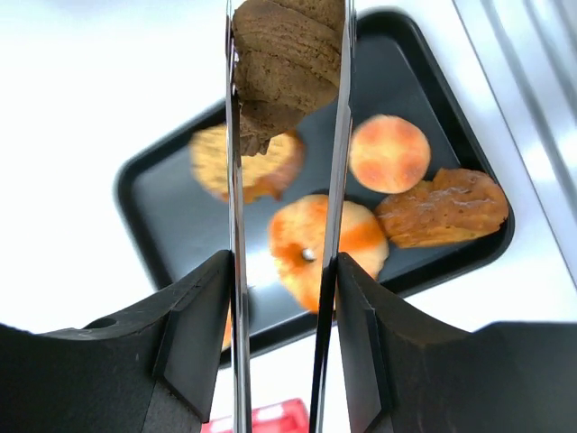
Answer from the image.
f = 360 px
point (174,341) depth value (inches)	3
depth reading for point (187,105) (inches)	15
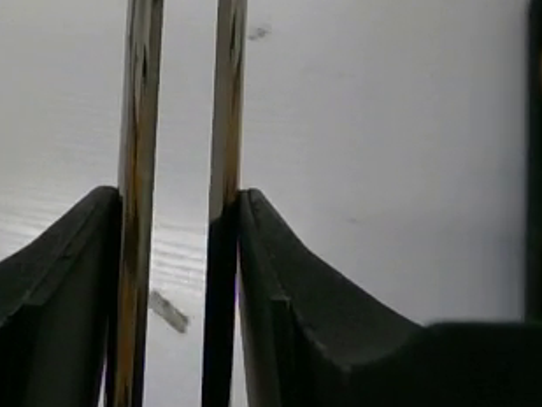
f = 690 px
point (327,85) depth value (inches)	15
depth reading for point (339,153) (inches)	15
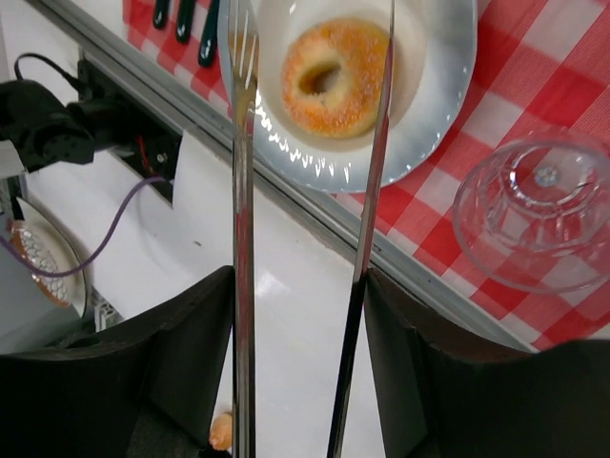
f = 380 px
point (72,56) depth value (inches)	20
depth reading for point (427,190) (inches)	12
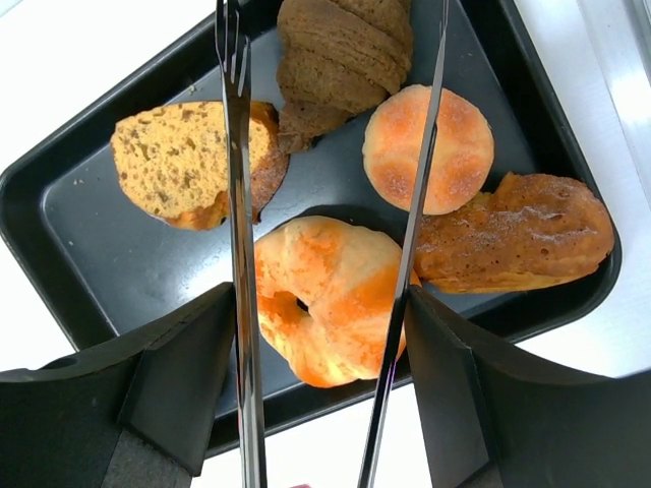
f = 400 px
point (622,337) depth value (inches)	9
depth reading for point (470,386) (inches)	3
